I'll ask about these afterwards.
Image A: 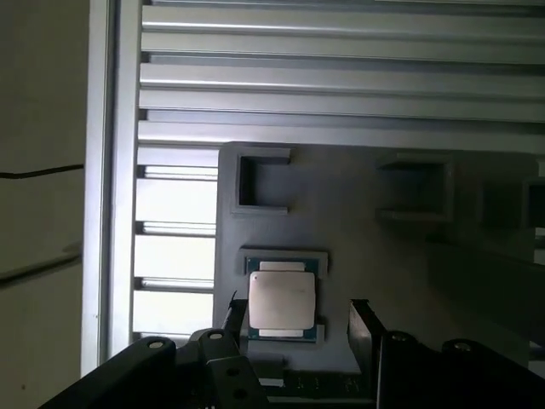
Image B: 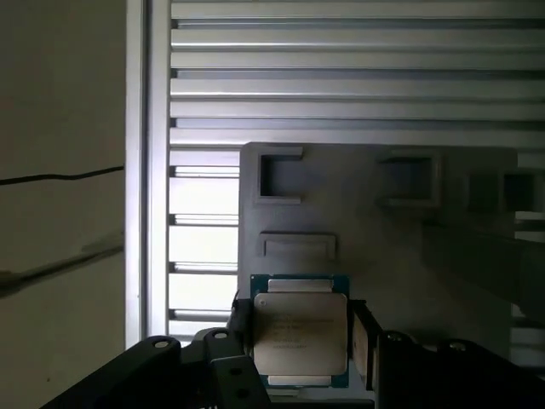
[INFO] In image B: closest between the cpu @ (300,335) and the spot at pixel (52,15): the cpu @ (300,335)
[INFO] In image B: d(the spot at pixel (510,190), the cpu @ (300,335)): 8 inches
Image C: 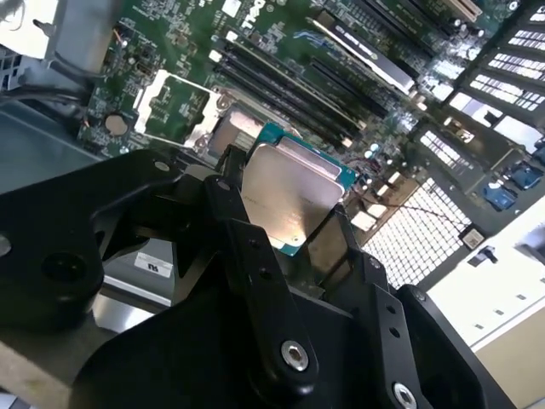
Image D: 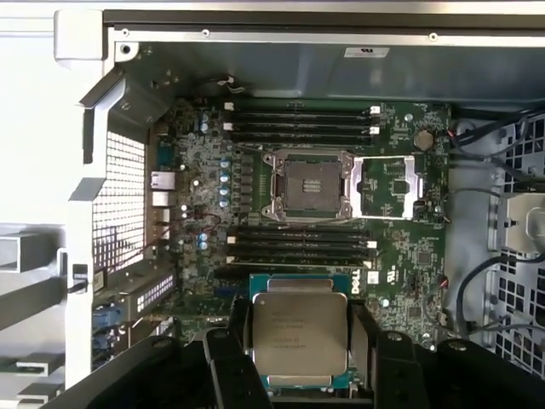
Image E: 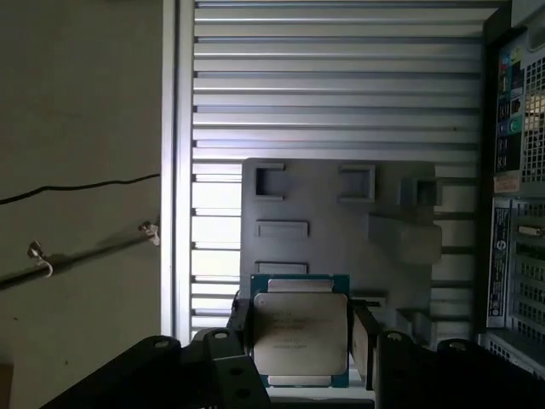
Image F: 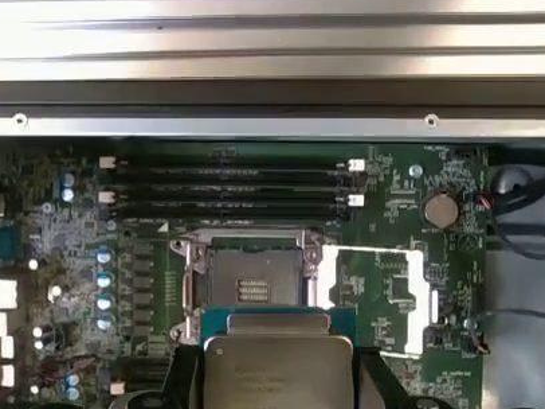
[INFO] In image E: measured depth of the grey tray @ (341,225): 15 inches
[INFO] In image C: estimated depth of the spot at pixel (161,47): 12 inches
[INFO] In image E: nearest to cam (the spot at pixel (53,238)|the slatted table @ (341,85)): the slatted table @ (341,85)
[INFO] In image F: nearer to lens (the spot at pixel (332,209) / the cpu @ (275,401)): the cpu @ (275,401)
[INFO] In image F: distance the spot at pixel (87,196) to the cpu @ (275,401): 8 inches
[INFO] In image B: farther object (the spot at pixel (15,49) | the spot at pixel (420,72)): the spot at pixel (15,49)
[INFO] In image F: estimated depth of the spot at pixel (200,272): 13 inches
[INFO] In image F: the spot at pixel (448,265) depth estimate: 13 inches
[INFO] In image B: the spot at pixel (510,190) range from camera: 9 inches
